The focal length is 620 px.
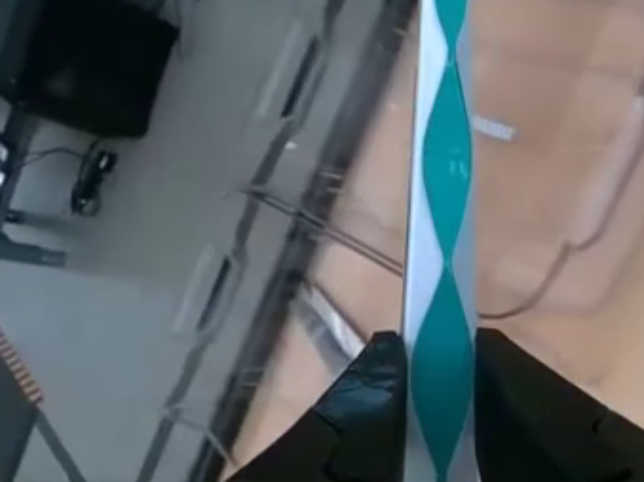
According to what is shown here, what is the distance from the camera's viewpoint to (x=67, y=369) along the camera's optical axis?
8.287 feet

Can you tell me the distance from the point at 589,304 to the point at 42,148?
3.065 metres

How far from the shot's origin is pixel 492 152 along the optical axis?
0.407m

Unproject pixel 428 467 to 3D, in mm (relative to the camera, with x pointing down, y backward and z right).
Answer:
(35, -94, 17)

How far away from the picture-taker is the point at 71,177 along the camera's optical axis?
2811 millimetres

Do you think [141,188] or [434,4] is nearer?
[434,4]

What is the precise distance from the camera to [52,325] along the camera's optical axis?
2.688 m

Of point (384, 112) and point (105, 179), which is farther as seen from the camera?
point (105, 179)

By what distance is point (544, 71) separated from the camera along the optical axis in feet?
1.290

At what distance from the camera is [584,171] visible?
36.1 cm

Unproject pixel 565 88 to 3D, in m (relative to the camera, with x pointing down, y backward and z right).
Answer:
(-0.097, -0.380, 0.155)

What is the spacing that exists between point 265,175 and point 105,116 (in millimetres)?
2084

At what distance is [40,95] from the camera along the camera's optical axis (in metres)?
2.216

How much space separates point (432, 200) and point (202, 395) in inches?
17.66

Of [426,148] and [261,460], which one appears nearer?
[261,460]

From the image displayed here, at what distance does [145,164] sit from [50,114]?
14.17 inches

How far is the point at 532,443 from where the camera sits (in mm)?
69
